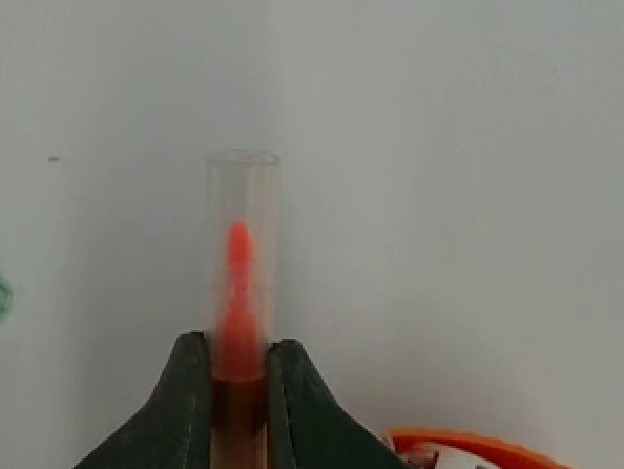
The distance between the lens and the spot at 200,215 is 30.1 cm.
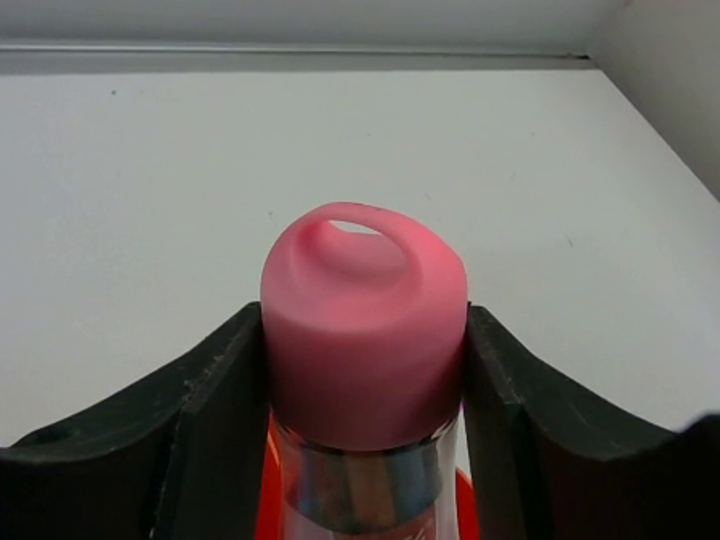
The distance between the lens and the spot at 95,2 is 46.9 cm.
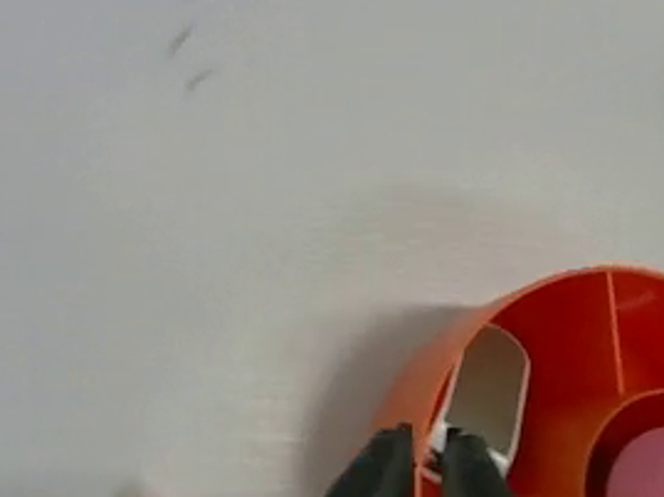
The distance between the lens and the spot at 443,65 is 42.4 cm.
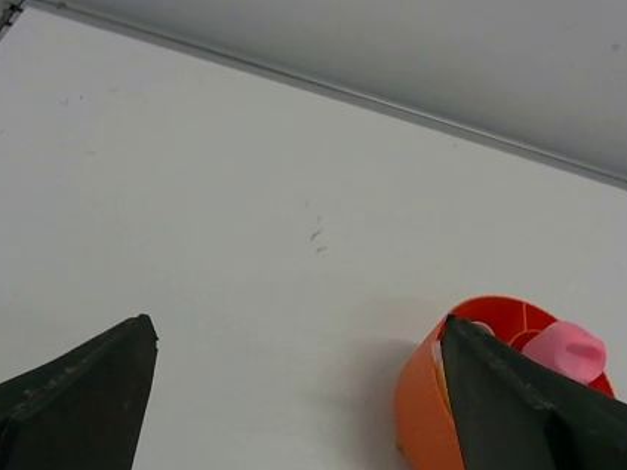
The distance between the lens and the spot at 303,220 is 56.3 cm.
